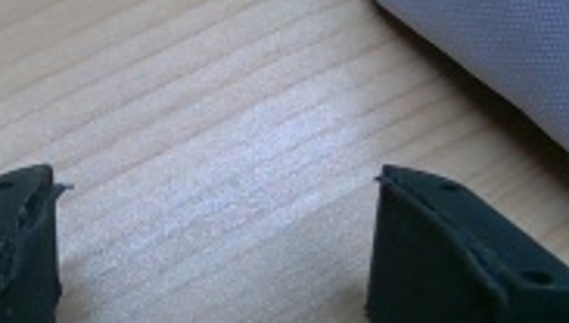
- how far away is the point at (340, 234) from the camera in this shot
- 0.12 meters.
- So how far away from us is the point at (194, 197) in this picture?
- 0.12 meters.
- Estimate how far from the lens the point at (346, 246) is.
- 0.12 meters.
